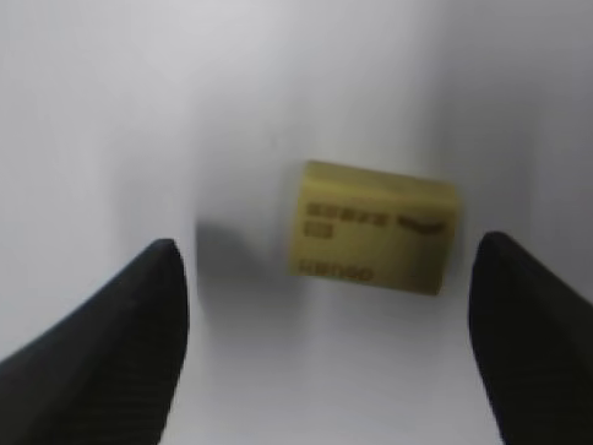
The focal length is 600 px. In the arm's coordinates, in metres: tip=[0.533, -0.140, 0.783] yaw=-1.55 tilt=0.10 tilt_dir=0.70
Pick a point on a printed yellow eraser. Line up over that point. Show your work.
Printed yellow eraser: at (376, 226)
Going straight down, the gripper lands at: (333, 280)
Gap right in the picture ≈ 0.008 m
Gap up in the picture ≈ 0.014 m
Picture right, in the arm's axes = (cos(yaw), sin(yaw)) = (cos(-1.55), sin(-1.55)) = (0.021, -1.000)
Picture up, in the arm's axes = (-sin(yaw), cos(yaw)) = (1.000, 0.021)
Move = gap right · picture right + gap up · picture up = 0.008 · (0.021, -1.000) + 0.014 · (1.000, 0.021) = (0.014, -0.008) m
Target = tip + move = (0.533, -0.140) + (0.014, -0.008) = (0.547, -0.148) m
Length of the move = √(0.014² + (-0.008)²) = 0.016 m
Lined up to begin with (within 0.02 m)? 0.016 < 0.02, so yes
